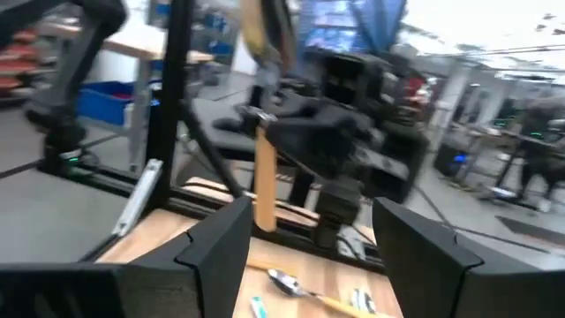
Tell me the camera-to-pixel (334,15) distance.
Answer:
roughly 1.13 m
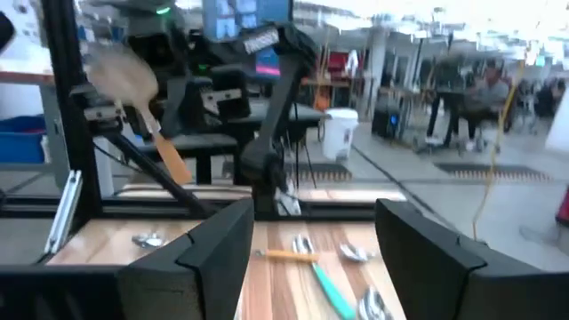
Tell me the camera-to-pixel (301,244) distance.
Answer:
roughly 0.57 m
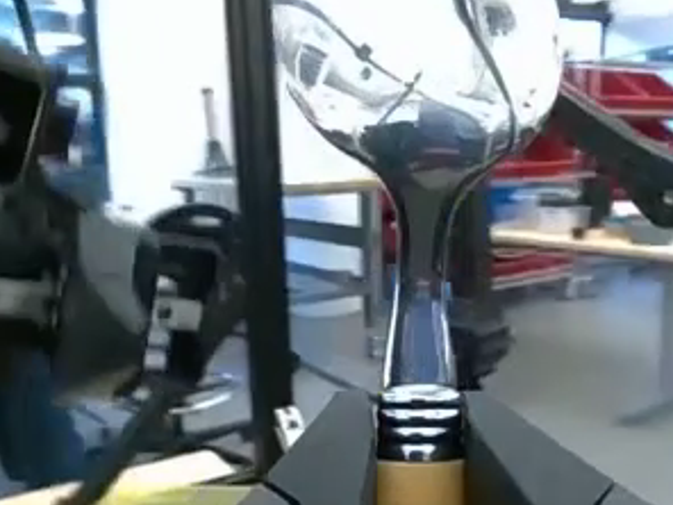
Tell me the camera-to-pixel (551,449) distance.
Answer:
roughly 0.08 m
